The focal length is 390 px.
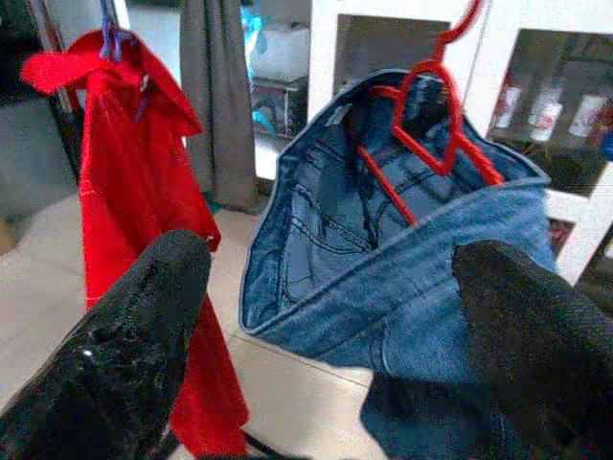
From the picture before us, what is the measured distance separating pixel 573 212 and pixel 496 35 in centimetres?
41.2

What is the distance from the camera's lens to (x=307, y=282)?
302 millimetres

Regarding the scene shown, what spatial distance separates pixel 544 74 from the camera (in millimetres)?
809

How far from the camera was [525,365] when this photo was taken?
73 mm

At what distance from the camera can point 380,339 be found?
0.218 metres

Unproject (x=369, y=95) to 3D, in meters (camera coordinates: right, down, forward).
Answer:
(0.053, -0.111, 0.328)

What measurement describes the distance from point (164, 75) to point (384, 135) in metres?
0.267

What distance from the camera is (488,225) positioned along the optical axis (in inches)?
7.87

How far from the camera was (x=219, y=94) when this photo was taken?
128.6 cm

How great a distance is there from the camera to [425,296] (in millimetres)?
207

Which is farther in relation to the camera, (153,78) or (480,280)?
(153,78)

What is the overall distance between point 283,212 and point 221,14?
1065mm

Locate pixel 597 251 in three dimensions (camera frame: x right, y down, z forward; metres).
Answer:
(0.675, 0.057, 0.900)

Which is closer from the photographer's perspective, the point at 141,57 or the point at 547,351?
the point at 547,351

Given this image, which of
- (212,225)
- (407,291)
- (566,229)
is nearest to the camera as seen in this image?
(407,291)

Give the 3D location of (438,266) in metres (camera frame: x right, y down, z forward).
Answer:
(0.069, 0.021, 0.205)

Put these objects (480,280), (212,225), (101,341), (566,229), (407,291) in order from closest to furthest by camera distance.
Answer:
(101,341) < (480,280) < (407,291) < (212,225) < (566,229)

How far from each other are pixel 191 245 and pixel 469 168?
23.4 cm

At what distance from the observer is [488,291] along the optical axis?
3.42 inches

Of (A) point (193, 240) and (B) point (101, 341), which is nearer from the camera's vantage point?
(B) point (101, 341)

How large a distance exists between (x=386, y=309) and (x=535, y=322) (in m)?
0.146

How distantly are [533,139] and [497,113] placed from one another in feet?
0.307

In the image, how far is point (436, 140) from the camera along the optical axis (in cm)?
30.7
